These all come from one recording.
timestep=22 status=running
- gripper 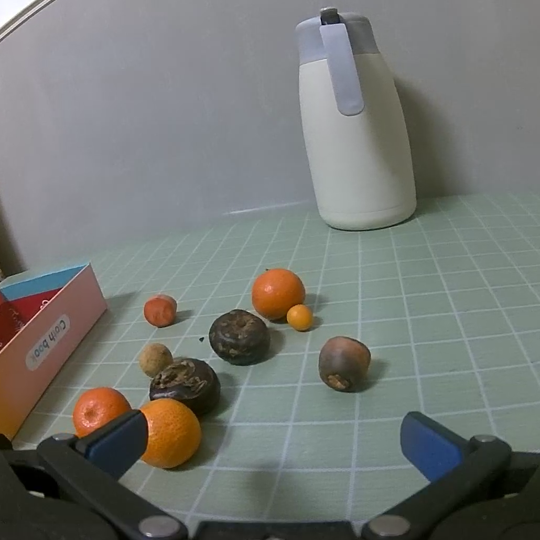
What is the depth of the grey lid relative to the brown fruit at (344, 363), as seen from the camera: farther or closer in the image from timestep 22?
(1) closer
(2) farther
(2) farther
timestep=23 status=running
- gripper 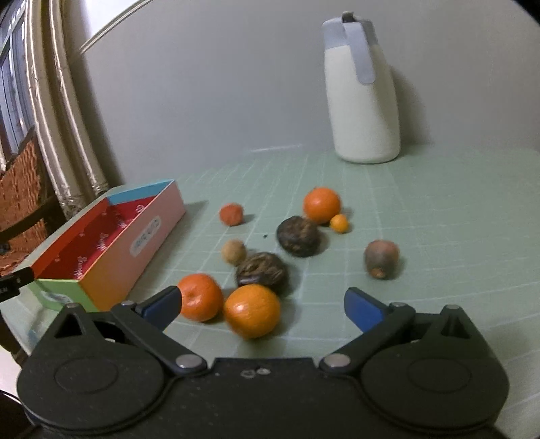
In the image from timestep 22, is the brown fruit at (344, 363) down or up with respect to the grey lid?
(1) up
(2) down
(2) down
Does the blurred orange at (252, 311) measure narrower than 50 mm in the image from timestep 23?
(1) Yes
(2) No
(1) Yes
